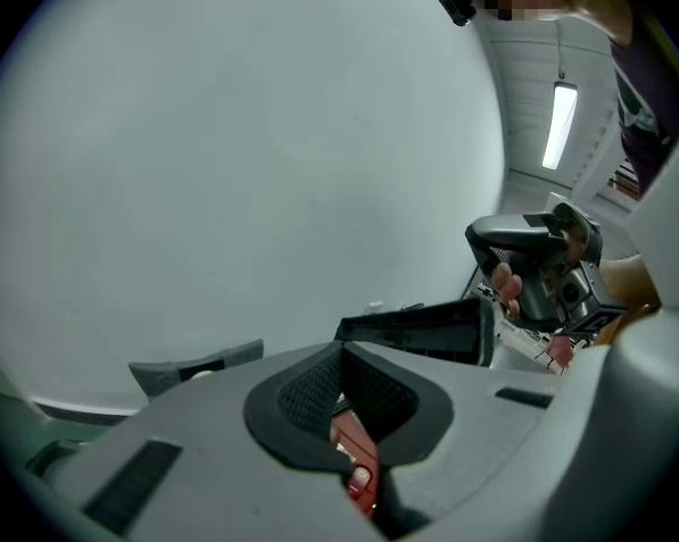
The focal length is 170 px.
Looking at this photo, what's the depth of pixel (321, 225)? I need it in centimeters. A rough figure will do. 35
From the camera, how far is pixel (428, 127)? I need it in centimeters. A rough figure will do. 40
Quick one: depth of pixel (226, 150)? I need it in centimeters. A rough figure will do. 18
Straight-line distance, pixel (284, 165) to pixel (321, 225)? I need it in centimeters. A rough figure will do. 14
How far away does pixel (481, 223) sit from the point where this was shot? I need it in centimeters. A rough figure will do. 13
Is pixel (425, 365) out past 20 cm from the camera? No.
